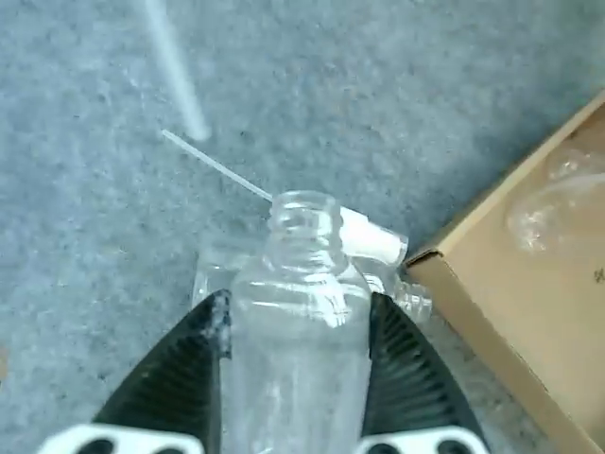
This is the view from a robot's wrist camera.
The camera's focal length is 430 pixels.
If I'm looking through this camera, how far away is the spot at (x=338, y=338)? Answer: Around 0.126 m.
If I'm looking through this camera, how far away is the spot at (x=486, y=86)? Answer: Around 0.271 m.
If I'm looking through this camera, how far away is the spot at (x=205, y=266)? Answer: Around 0.212 m.
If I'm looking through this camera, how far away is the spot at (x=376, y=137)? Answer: Around 0.248 m.
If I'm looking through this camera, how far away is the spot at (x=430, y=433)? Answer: Around 0.079 m.
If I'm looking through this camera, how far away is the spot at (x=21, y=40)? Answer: Around 0.228 m.
